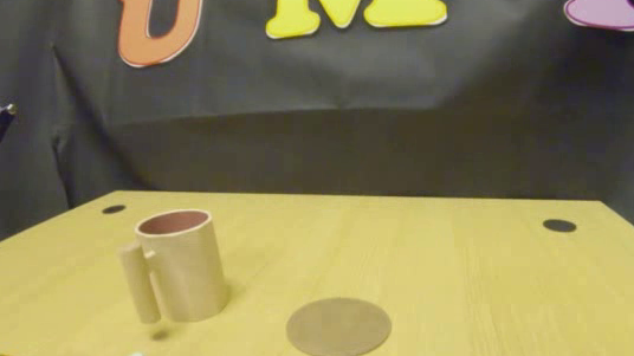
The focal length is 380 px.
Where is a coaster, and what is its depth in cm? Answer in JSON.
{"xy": [337, 328], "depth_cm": 33.1}
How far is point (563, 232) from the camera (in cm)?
50.2
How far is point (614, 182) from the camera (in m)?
0.589
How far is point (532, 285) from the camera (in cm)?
37.9
